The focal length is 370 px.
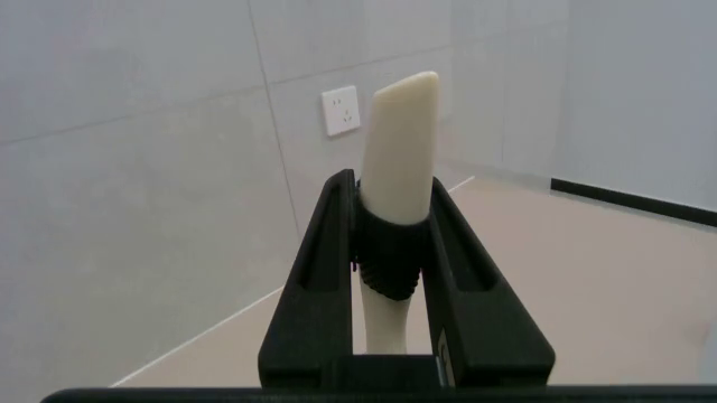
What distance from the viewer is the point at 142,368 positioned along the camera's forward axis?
1.802 feet

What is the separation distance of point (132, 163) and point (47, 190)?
9.2 cm

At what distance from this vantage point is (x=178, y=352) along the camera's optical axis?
0.566 metres

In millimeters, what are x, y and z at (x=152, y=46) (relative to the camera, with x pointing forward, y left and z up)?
(442, 248, 198)

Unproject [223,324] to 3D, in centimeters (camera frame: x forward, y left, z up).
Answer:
(60.8, 22.2, -19.0)

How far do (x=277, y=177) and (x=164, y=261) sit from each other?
20.7 centimetres

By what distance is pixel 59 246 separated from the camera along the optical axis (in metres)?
0.445

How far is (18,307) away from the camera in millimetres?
441

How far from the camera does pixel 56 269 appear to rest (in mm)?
449

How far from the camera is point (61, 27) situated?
38.5 centimetres

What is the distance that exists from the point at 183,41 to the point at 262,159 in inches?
7.44

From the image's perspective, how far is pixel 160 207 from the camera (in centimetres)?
49.6

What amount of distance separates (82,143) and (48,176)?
0.051 meters

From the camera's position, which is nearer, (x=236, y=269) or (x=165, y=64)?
(x=165, y=64)

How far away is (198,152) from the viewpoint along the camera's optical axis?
0.512m
